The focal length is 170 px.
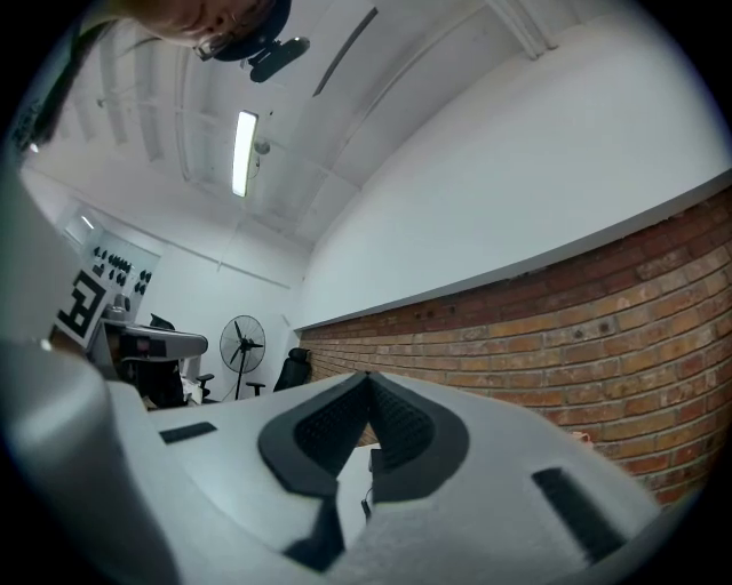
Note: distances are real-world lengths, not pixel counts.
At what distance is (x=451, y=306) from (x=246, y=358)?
2.603 meters

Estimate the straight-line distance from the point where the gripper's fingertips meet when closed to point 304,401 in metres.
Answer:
0.042

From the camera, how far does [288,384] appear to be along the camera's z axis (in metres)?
1.727

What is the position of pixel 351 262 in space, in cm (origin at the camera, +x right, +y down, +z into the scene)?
(-13.5, -22.8, 144.7)

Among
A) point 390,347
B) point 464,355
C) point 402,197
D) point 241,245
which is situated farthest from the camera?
point 241,245

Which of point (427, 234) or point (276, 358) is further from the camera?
point (276, 358)

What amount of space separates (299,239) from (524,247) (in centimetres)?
343.8

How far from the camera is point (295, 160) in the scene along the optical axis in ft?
5.679

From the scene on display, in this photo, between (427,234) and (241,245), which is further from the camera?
(241,245)

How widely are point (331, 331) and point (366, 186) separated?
1.685m

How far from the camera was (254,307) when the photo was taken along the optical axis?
2483 mm

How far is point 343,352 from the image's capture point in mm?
1356

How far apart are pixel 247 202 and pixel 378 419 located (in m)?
3.471

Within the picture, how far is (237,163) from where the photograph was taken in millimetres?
1441

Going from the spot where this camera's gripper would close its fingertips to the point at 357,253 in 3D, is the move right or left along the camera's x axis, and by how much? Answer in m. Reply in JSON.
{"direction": "left", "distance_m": 0.078}

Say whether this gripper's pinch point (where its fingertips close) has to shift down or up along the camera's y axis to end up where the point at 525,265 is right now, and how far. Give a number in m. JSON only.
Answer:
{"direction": "up", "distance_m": 0.125}

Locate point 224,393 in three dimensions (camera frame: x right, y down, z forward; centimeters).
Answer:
(-206.6, 151.8, 183.5)

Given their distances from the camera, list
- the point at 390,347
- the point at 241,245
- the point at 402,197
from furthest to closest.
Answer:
the point at 241,245
the point at 402,197
the point at 390,347

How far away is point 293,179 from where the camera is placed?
6.559 ft

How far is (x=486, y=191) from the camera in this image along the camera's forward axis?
21.94 inches

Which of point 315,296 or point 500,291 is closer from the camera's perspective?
point 500,291

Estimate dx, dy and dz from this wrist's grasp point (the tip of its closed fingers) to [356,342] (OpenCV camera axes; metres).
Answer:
(-0.078, 0.346, 1.148)

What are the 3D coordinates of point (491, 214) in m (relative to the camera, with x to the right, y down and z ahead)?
(0.453, -0.274, 0.523)

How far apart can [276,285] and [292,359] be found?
1404 mm

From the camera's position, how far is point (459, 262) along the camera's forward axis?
0.595 metres

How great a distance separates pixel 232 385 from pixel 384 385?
3016mm

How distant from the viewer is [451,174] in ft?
2.472
